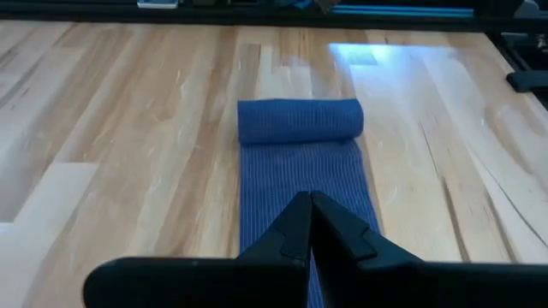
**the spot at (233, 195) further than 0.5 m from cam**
no

